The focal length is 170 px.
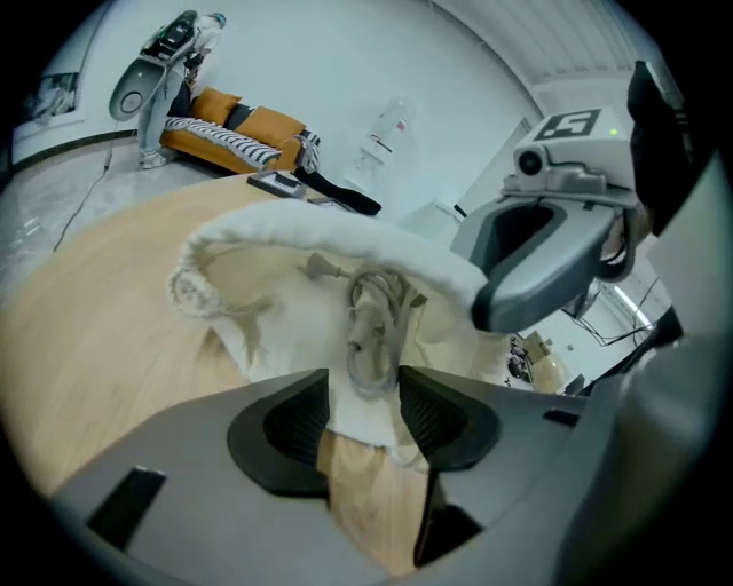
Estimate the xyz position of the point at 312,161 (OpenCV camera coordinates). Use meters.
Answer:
(-0.432, -1.043, 1.209)

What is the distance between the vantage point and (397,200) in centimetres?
172.3

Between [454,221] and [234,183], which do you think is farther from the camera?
[454,221]

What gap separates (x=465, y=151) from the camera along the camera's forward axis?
141.2 centimetres

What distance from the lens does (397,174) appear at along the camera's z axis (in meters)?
1.55

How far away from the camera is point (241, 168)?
91.1 cm

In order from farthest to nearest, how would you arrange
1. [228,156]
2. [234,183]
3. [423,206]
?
[423,206] > [228,156] > [234,183]

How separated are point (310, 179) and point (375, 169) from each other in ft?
3.45

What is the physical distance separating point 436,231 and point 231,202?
1903 millimetres

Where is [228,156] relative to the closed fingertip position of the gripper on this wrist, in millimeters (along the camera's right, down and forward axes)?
(-955, -973, 724)

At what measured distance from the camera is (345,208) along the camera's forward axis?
0.47 metres

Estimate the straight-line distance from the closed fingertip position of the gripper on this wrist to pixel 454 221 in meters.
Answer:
1.95

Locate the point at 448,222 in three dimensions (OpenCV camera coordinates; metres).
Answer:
(0.896, -0.698, 1.672)

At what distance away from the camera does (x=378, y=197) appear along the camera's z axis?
65.44 inches

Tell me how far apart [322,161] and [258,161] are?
28.95 inches

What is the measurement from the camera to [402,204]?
1747 millimetres

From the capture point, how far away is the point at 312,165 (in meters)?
1.24

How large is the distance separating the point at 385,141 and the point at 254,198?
1.45 metres

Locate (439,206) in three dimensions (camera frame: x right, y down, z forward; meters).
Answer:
(0.829, -0.903, 1.724)

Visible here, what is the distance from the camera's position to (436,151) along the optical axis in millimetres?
1420

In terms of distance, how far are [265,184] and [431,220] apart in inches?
73.15

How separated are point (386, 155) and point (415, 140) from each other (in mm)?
482

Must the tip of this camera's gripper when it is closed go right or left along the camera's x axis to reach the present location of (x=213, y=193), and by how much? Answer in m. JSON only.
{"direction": "left", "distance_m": 0.238}

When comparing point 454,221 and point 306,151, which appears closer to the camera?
point 306,151

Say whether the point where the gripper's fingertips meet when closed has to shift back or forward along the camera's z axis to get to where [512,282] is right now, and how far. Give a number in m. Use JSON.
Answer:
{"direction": "back", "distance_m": 0.056}

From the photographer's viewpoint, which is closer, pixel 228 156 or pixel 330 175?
pixel 228 156

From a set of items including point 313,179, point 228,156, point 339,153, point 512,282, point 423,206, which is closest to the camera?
point 512,282
